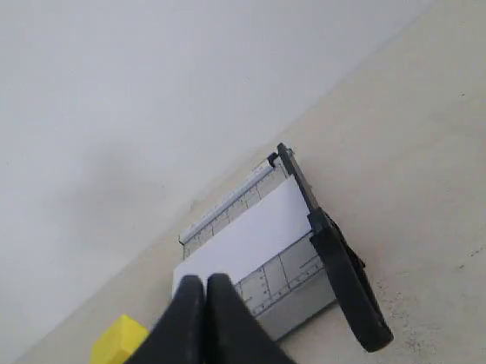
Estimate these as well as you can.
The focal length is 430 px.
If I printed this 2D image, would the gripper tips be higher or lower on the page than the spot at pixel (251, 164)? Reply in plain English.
The gripper tips are lower in the 2D image.
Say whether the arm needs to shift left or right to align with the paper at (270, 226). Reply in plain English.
In the photo, the paper at (270, 226) is found to the right of the gripper.
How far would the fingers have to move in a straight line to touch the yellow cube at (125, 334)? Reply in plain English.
The gap from the gripper tips to the yellow cube at (125, 334) is around 16.6 in.
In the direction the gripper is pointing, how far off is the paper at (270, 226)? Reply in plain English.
Looking down the gripper's axis, the fingertips are behind the paper at (270, 226) by 12.3 in.
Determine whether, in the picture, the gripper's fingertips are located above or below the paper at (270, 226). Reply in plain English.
The gripper's fingertips appear below the paper at (270, 226) in the picture.
